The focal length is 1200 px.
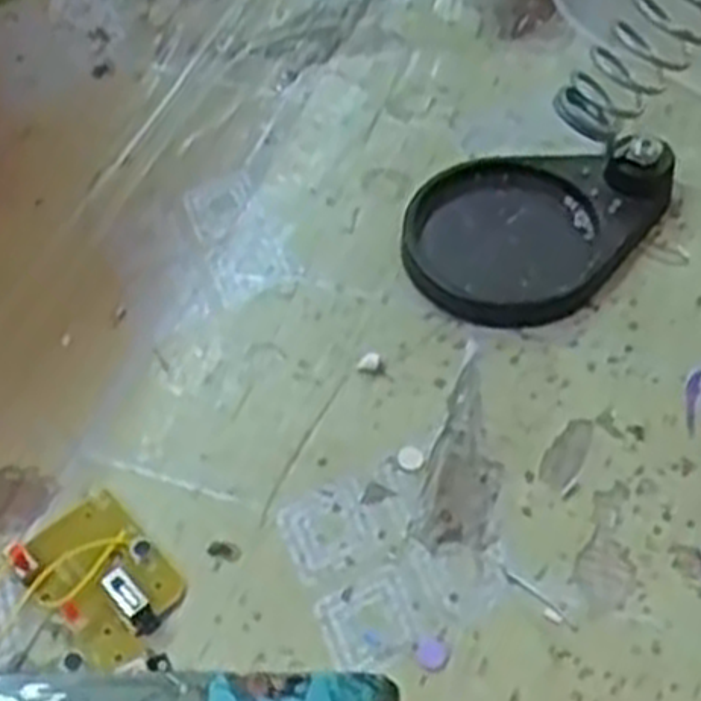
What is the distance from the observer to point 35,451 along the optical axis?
358mm

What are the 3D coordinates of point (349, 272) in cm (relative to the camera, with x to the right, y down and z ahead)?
(0.0, -2.6, 39.6)

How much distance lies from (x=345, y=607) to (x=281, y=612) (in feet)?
0.056

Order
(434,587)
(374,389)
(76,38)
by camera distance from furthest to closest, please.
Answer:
(76,38)
(374,389)
(434,587)

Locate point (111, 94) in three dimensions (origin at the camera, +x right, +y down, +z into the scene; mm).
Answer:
(-91, -98, 454)

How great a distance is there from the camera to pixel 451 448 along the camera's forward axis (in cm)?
35.3

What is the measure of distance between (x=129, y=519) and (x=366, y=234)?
12.7cm

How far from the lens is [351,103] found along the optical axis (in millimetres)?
447

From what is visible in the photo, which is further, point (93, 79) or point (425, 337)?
point (93, 79)

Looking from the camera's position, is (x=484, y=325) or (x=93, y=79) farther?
(x=93, y=79)

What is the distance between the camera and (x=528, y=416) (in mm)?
359

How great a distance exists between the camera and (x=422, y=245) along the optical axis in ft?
1.279

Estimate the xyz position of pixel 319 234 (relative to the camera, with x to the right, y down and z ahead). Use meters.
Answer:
(-0.011, -0.040, 0.408)

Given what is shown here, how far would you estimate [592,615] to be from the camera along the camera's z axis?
31.9 cm

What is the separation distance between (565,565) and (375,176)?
16.0 centimetres

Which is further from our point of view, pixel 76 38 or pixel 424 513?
pixel 76 38

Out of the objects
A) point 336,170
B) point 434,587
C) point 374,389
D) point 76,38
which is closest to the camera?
point 434,587

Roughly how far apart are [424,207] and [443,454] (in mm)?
88

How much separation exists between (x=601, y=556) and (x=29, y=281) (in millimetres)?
202

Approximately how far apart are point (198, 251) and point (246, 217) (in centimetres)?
2.2

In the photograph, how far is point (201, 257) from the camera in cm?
40.3

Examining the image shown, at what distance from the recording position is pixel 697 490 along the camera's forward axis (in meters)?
0.342

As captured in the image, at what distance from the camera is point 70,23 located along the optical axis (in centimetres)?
48.4
